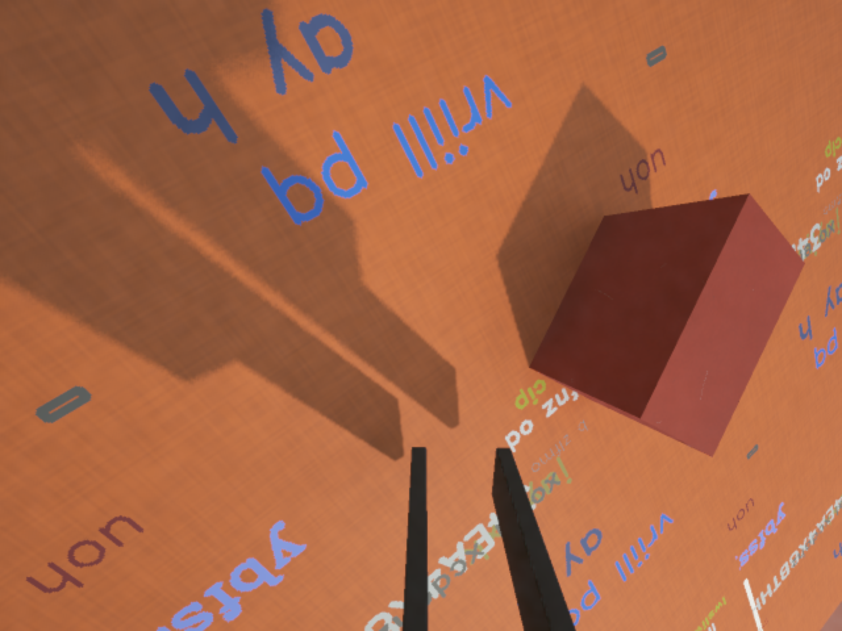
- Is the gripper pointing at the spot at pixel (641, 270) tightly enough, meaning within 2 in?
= No.
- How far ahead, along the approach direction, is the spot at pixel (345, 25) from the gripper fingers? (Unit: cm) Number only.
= 2.0
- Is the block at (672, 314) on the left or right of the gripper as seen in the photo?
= right
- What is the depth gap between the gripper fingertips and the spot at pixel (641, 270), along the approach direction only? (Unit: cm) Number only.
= 1.6
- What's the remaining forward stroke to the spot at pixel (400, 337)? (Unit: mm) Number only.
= 12
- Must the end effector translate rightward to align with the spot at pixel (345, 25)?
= No.
